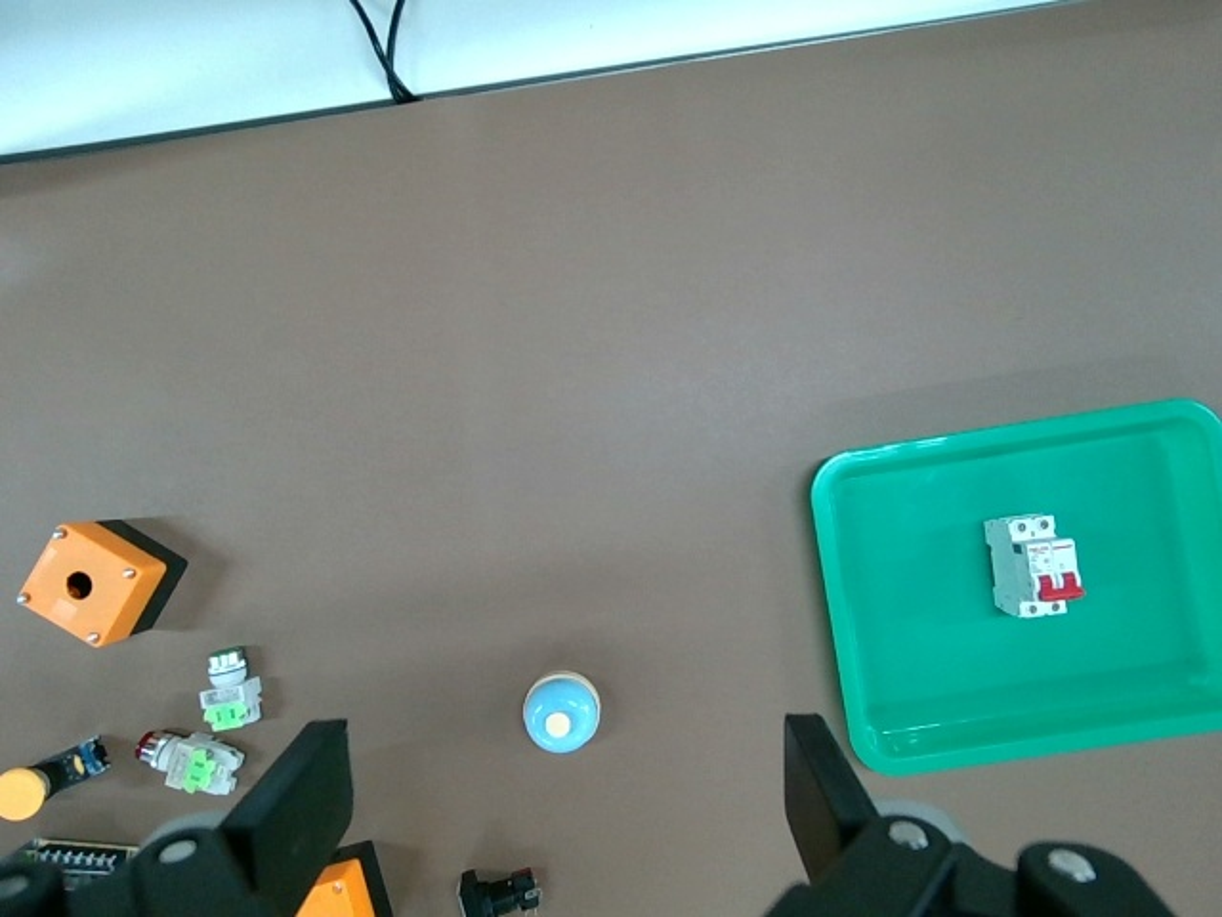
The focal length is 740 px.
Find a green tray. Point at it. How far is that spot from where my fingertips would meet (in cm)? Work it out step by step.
Where the fingertips would meet: at (566, 730), depth: about 16.4 cm
Green tray: at (951, 682), depth: about 61.5 cm
Forward = object depth - fingertip depth = 61.5 - 16.4 = 45.1 cm
Right of the fingertips: about 29.3 cm
Down from the fingertips: about 12.6 cm
Distance = sqrt(forward^2 + right^2 + down^2) = sqrt(45.1^2 + 29.3^2 + 12.6^2) = 55.2 cm
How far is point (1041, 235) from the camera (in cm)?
61.8
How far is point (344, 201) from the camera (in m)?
0.640
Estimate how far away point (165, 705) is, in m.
0.642
